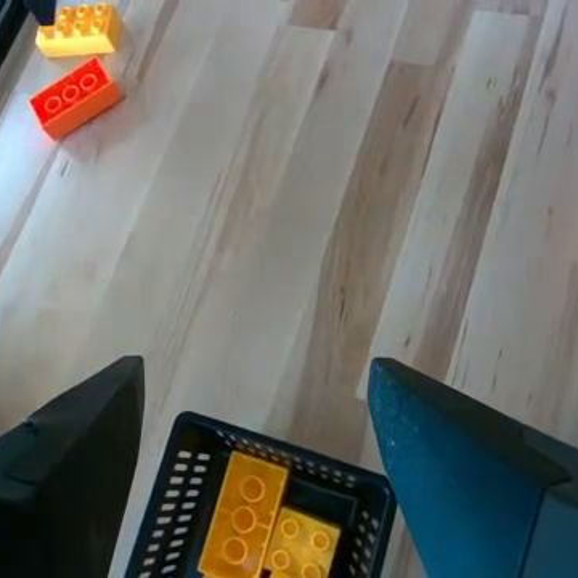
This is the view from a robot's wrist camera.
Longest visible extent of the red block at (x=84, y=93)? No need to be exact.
Approximately 6 centimeters.

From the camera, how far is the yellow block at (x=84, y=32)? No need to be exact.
Approximately 41 centimeters.

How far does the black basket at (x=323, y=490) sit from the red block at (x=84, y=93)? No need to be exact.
Approximately 33 centimeters.

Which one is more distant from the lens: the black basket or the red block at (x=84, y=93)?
The red block.

